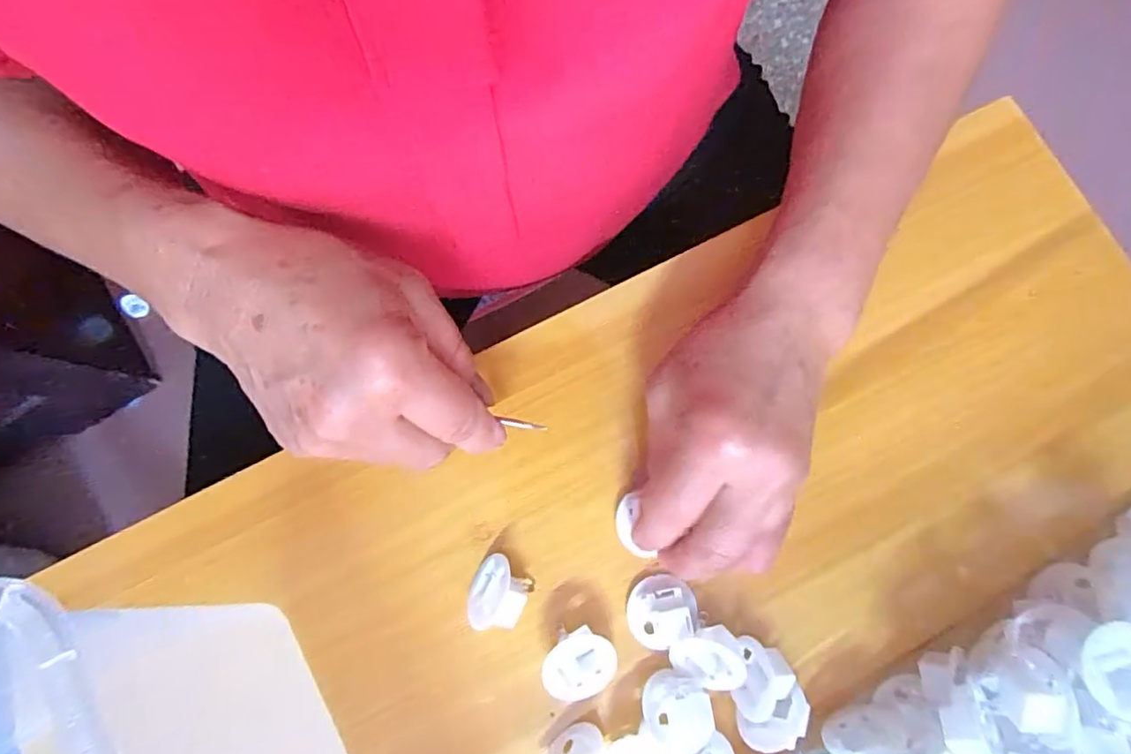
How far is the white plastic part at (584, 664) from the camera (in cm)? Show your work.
Edges: (603, 636), (554, 699)
Actual size ≈ 3.7 cm
Size in pixels = √((603 − 554)² + (699 − 636)²) = 80 px
Focal length ≈ 580 px
Distance = focal length × actual size ÷ size in pixels = 580 × 3.7 ÷ 80 = 26.8 cm
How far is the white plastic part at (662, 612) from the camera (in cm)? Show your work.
Edges: (662, 573), (662, 651)
Actual size ≈ 3.6 cm
Size in pixels = 651 − 573 = 78 px
Distance = focal length × actual size ÷ size in pixels = 580 × 3.6 ÷ 78 = 26.8 cm
